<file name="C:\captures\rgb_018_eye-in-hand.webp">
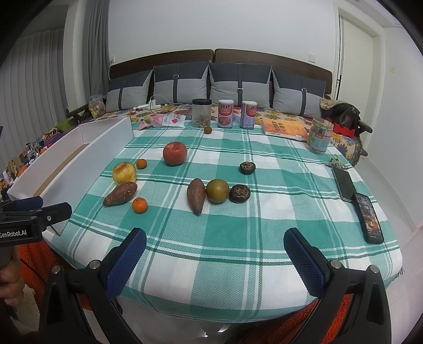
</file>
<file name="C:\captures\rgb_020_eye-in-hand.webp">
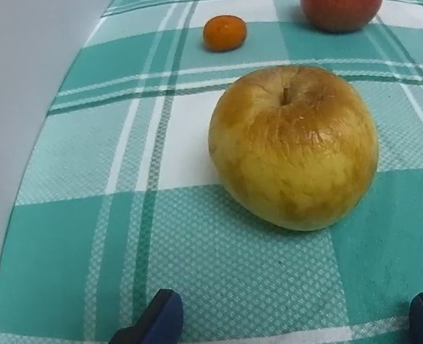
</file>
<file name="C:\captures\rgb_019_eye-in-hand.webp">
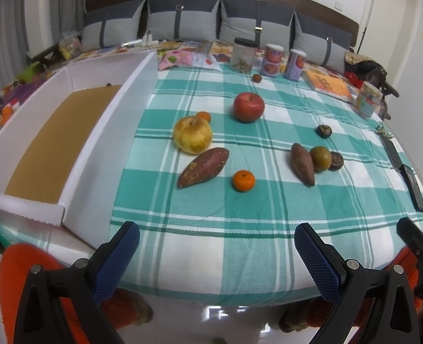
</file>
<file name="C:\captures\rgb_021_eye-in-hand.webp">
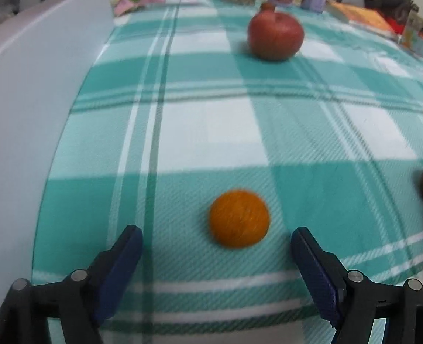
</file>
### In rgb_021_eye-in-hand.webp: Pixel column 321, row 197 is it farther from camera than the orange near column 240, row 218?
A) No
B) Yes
B

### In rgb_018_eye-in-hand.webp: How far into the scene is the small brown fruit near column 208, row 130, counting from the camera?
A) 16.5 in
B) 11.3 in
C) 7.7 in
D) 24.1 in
D

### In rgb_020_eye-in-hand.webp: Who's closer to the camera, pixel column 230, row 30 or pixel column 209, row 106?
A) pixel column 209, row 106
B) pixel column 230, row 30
A

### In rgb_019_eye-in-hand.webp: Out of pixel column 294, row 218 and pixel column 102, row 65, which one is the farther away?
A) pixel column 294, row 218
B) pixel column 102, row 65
B

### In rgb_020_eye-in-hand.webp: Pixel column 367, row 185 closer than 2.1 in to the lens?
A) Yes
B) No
B

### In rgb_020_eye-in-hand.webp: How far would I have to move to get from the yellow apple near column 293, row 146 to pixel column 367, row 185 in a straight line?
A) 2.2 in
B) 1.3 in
B

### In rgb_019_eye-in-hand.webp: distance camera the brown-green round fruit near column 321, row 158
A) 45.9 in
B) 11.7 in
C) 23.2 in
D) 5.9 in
B

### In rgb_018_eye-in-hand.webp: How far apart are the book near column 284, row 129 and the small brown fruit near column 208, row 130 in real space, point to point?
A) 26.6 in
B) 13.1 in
B

